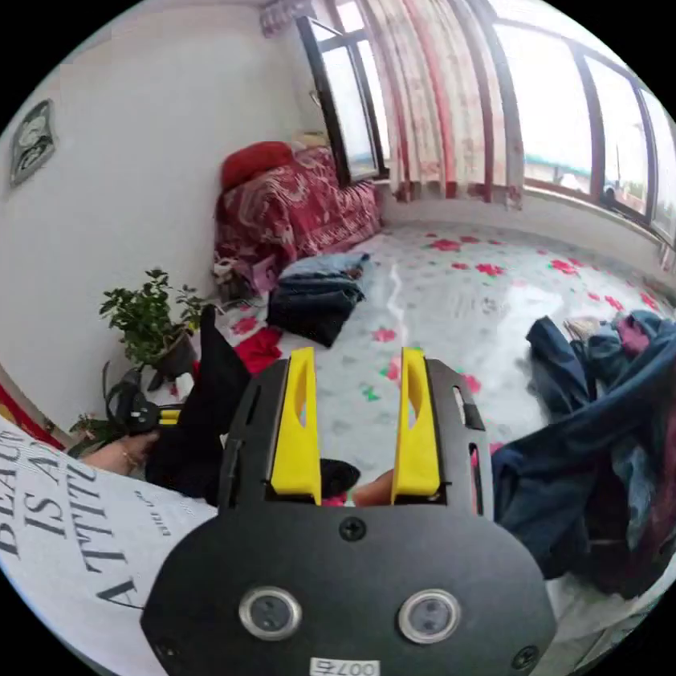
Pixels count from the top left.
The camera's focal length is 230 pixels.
Input: Work out how far the point at (304, 305) is from the point at (316, 194). Measure in m.
Output: 0.852 m
Input: Looking at this photo, is the point at (164, 250) farther from the camera than the point at (219, 242)? (Y/N)
Output: N
Input: How far does the point at (410, 210) lie from the point of view of this shot, in m?
Output: 1.656 m
Input: Tell me the distance between the point at (410, 210) and the point at (219, 242). Measure in m.
Output: 1.486 m
Input: I want to know how far the point at (300, 299) is from the point at (164, 250). Measure in m.
Output: 1.010 m
